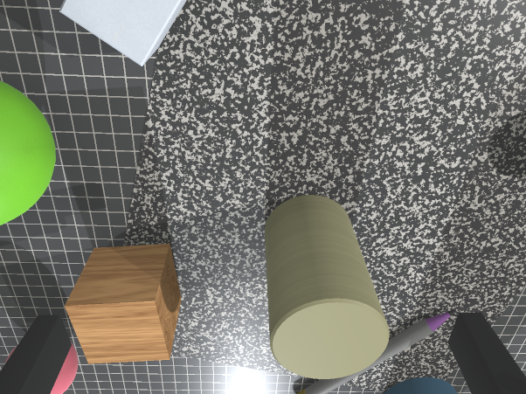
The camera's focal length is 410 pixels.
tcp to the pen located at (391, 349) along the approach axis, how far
10.2 cm.
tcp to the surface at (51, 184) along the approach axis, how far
11.3 cm.
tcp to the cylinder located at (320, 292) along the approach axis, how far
4.1 cm.
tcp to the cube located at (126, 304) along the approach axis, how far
6.7 cm.
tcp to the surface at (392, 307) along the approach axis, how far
11.2 cm.
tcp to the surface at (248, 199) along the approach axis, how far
11.4 cm.
